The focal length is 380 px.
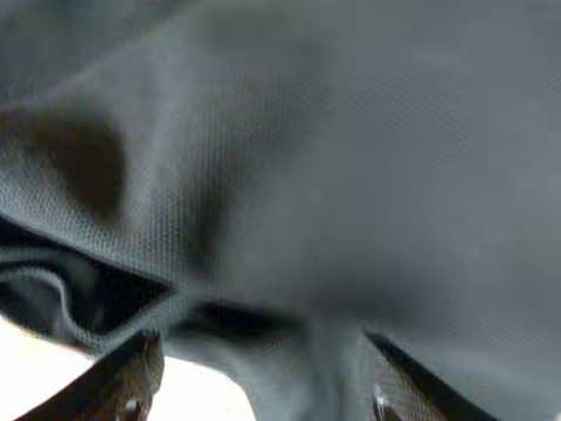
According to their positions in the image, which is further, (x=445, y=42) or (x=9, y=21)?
(x=9, y=21)

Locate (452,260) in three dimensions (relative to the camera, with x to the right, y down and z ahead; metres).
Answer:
(0.047, 0.014, 0.107)

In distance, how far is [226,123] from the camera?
0.334ft

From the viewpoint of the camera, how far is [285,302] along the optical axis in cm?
11.9

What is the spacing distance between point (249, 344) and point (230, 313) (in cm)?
1.2

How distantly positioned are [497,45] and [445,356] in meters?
0.087

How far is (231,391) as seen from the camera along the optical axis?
169 millimetres

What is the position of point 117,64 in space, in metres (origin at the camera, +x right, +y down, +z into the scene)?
(-0.048, -0.043, 0.109)

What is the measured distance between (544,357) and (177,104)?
127 mm

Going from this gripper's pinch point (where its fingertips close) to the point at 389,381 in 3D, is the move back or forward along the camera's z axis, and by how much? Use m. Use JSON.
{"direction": "back", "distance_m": 0.019}

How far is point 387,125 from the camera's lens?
0.098 metres

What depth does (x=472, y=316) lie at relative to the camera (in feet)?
0.363

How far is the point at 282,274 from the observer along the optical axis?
0.115m

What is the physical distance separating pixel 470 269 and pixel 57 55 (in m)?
0.138

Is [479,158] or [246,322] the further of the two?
[246,322]

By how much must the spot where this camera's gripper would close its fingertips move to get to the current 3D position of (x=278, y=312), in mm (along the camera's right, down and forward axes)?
(5, -2, 27)

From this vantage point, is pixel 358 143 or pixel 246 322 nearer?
pixel 358 143

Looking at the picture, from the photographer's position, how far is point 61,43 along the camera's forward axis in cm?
11.2

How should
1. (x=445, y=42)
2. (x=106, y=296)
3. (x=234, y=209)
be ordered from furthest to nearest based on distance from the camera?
(x=106, y=296), (x=234, y=209), (x=445, y=42)

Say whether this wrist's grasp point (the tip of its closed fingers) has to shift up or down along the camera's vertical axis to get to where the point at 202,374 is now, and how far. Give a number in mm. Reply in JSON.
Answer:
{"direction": "down", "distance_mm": 40}

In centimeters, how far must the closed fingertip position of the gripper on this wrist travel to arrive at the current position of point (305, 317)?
3.0

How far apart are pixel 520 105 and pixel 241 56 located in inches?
2.68

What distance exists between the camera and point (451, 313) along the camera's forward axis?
112mm

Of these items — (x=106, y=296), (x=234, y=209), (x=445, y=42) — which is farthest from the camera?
(x=106, y=296)

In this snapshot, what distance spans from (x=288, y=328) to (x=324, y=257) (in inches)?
1.13

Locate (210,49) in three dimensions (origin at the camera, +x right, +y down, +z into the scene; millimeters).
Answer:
(-19, -43, 99)

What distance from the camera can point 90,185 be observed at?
11.0cm
